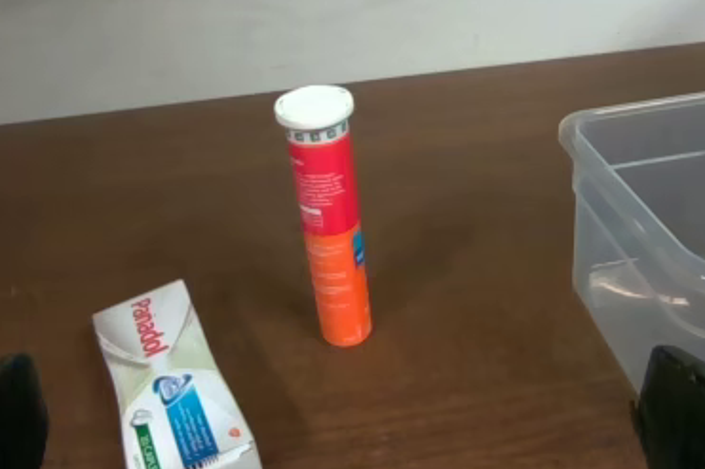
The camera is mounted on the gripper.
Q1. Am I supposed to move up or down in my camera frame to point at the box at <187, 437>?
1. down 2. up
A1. 1. down

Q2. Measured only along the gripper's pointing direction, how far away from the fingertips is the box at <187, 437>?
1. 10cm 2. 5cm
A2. 1. 10cm

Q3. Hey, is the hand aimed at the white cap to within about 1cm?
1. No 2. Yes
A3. 1. No

